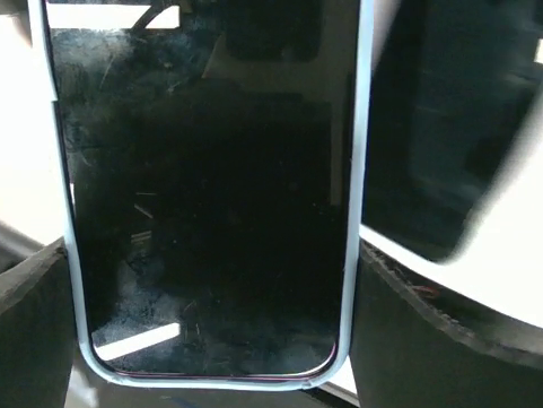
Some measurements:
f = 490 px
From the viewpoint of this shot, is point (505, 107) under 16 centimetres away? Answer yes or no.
no

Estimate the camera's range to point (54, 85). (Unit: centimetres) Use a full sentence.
The distance from the camera to point (54, 85) is 10.6 centimetres.

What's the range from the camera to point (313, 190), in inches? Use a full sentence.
The range from the camera to point (313, 190) is 4.6 inches.

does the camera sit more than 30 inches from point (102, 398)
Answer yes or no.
no

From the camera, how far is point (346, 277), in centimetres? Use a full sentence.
Point (346, 277) lies at roughly 12.4 centimetres from the camera.

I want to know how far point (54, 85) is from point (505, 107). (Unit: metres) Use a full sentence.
As the crow flies, point (54, 85) to point (505, 107) is 0.172 metres.

